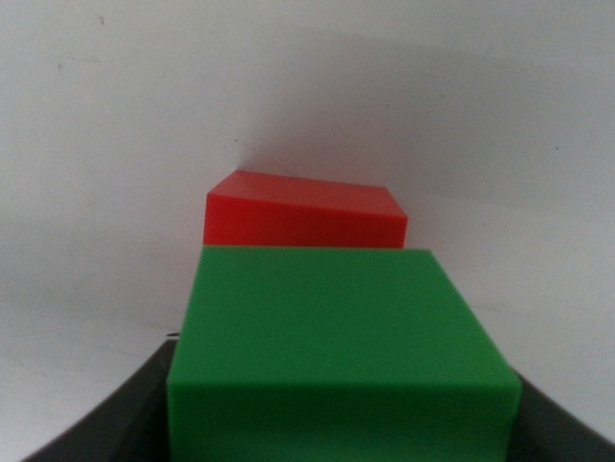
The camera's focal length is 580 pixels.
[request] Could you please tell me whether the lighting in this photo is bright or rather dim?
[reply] The lighting is rather dim, with soft shadows on the pale surface.
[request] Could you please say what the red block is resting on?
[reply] The red block is on a plain whitish surface.
[request] What distance separates the green cube at 335,348 from the camera? In millimetres, please. Roughly is fine. Digits only.
[reply] 94
[request] Which one is more distant from the lens: the spot at pixel 459,282 or the spot at pixel 200,404?
[reply] spot at pixel 459,282
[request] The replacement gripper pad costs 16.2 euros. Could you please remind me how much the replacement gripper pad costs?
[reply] The replacement gripper pad costs 16.2 euros.
[request] i need the depth for the spot at pixel 201,226
In millimetres, please. Roughly is fine. Digits only.
[reply] 187
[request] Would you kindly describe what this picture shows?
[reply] A green block is in the foreground between dark gripper fingers, partly covering a red block against a plain whitish surface.
[request] In this picture, how far from the camera is the red cube at 309,214? In millimetres, please. Roughly is fine. Digits only.
[reply] 144
